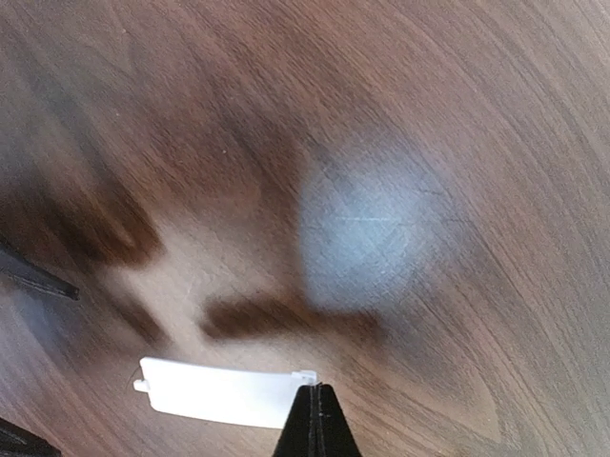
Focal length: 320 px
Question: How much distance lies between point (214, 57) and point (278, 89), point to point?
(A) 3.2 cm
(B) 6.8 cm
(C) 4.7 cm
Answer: A

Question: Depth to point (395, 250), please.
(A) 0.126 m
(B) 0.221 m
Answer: A

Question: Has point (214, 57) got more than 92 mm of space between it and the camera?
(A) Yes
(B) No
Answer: A

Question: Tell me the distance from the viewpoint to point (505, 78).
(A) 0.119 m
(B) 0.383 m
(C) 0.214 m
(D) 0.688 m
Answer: A

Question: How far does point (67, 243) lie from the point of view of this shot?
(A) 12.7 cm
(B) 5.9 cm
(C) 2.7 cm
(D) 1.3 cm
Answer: A

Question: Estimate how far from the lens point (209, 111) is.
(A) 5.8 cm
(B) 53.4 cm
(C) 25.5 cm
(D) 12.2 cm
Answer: D

